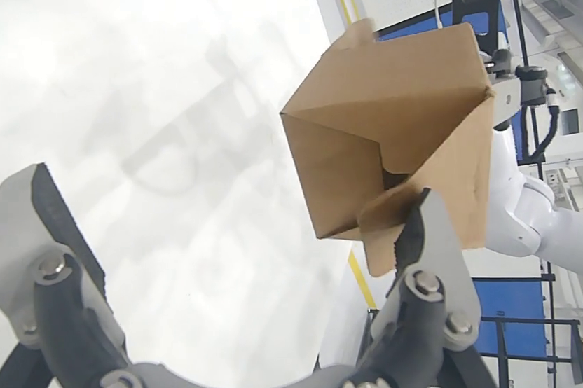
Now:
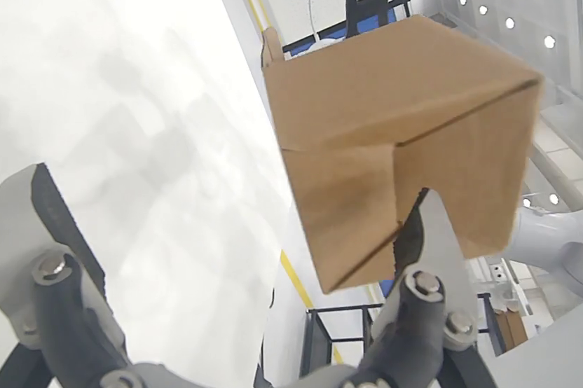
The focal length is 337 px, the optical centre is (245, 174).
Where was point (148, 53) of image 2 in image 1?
[243, 46]
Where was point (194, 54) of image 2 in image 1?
[284, 46]
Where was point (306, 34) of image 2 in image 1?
[400, 19]
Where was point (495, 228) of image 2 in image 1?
moved
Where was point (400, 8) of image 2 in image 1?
out of view
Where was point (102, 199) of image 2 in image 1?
[198, 181]
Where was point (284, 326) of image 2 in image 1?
[343, 321]
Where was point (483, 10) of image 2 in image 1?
out of view
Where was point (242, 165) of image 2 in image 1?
hidden
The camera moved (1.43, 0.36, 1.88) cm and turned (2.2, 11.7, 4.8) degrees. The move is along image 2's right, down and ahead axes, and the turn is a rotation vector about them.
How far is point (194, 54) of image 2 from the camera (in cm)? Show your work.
Same point in image 1: (284, 46)
Lens distortion: small
Corrected for the turn = (284, 46) rotated by (-2.2, -11.7, -4.8) degrees = (205, 61)
Parallax in x = 205 - 194 = 11 px
Pixels from centre = 205 - 245 = -40 px
Depth = (focal length * move right - pixels from centre * move ahead) / parallax = (337 * 1.43 - (-40) * 1.88) / 11 = (481.91 - (-75.2)) / 11 = 557.11 / 11 = 50.6 cm
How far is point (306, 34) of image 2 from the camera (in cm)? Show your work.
Same point in image 1: (400, 19)
Lens distortion: small
Corrected for the turn = (400, 19) rotated by (-2.2, -11.7, -4.8) degrees = (310, 35)
Parallax in x = 310 - 306 = 4 px, too small to triangulate
Depth ≈ 287.0 cm
